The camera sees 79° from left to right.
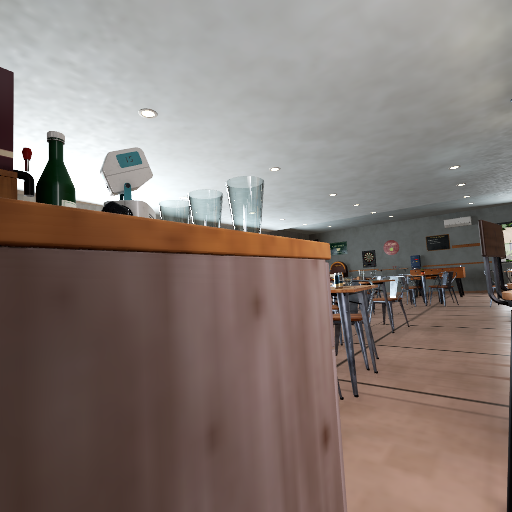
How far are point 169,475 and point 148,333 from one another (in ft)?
0.390

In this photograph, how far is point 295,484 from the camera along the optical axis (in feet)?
1.305

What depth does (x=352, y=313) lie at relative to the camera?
327.2 cm

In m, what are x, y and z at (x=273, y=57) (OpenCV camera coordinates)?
(0.146, -1.653, 2.592)

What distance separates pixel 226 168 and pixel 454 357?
3974mm

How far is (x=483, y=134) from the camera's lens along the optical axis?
4329mm

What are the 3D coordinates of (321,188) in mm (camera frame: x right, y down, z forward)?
(1374, -1416, 6529)

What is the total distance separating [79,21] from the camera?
84.18 inches

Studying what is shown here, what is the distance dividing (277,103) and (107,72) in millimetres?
1617

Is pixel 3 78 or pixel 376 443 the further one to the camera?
pixel 376 443

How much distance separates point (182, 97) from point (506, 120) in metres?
4.007

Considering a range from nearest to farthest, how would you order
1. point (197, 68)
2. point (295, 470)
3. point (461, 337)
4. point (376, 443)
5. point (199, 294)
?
point (199, 294)
point (295, 470)
point (376, 443)
point (197, 68)
point (461, 337)

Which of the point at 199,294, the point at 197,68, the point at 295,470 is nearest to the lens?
the point at 199,294

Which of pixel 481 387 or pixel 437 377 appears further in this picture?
pixel 437 377

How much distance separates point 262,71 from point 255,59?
0.548ft

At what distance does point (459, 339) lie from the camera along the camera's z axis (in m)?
3.803

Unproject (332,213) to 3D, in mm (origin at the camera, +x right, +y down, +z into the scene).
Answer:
(2264, -1258, 9209)

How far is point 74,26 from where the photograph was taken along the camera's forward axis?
7.140ft

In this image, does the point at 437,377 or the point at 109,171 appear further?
the point at 437,377

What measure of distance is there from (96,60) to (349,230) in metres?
12.181

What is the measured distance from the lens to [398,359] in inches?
121.40

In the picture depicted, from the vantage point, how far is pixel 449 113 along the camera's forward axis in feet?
12.110

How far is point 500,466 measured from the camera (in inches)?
52.97
